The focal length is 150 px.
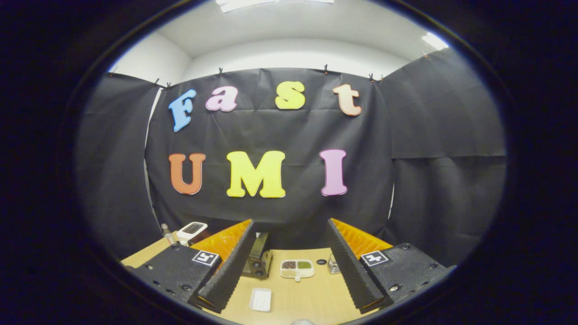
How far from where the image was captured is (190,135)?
80.6 centimetres

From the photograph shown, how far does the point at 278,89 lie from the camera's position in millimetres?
851

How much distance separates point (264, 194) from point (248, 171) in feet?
0.611

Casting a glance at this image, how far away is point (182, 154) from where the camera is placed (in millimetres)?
791

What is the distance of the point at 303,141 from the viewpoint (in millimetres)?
852

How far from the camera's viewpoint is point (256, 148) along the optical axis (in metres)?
0.839

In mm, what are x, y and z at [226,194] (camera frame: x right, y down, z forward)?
(-412, 210, 808)

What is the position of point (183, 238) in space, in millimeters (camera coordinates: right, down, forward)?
(-560, 430, 472)

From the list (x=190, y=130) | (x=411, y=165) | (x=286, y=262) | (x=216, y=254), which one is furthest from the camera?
(x=190, y=130)

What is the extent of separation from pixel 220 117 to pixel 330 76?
2.845ft

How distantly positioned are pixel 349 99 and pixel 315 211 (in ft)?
2.898

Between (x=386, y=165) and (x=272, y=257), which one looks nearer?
(x=272, y=257)

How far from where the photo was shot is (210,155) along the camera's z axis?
815 mm

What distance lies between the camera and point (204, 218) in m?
0.772

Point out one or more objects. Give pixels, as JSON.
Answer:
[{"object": "wooden table", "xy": [311, 293]}, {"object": "small white tray", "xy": [260, 299]}]

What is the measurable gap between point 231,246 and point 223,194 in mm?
826

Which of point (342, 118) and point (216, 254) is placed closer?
point (216, 254)

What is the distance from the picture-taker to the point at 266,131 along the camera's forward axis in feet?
2.767
